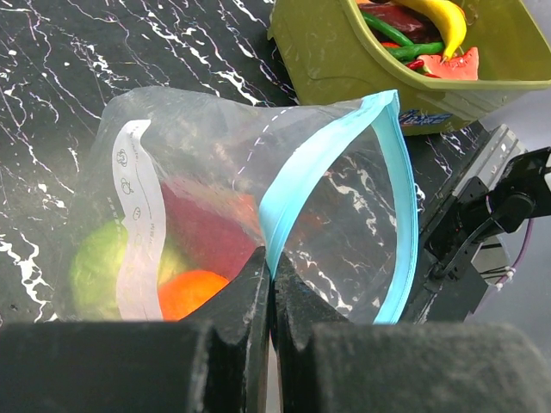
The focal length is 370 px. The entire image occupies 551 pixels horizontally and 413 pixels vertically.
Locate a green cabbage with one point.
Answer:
(95,267)

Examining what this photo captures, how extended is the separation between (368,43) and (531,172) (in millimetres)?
267

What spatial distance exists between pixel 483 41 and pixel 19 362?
75.3 cm

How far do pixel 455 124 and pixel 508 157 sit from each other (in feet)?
0.721

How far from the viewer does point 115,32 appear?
438mm

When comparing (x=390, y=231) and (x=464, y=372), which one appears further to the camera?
(x=390, y=231)

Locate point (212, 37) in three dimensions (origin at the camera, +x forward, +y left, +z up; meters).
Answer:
(0.499, 0.085, 0.227)

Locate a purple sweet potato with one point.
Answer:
(202, 228)

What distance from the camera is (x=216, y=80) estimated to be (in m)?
0.475

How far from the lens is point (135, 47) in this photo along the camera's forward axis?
0.442m

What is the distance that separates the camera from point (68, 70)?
39.6 centimetres

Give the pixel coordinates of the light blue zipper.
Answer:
[297,177]

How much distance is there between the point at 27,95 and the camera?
0.367 m

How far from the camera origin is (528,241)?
0.631 m

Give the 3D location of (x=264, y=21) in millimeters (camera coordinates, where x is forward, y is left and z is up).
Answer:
(557, 16, 278)

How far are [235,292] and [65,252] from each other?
293mm

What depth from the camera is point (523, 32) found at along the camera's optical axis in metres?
0.567

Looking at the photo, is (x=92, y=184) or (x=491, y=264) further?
(x=491, y=264)

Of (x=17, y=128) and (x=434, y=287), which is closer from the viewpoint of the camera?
(x=17, y=128)

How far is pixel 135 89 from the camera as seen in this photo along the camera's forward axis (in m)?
0.415
